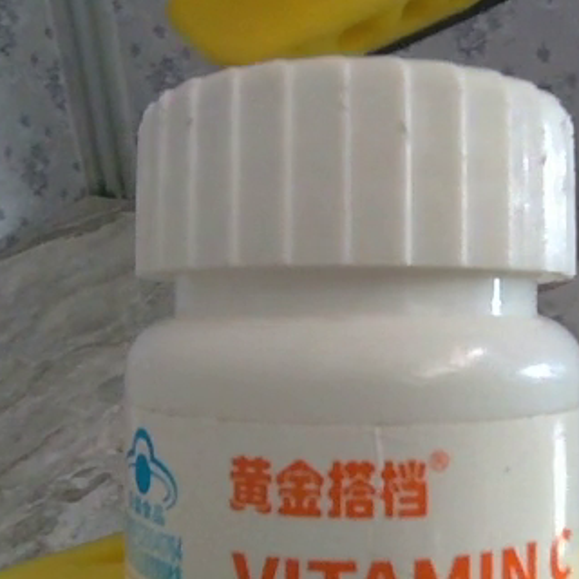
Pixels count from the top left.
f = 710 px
1. Does the white ribbed cap at [312, 161] measure more than 3 cm in width? Write 1 for yes and 0 for no.
0
2. The white bottle remains still. In the picture, must the white ribbed cap at [312, 161] travel down or up to get to it?
Down.
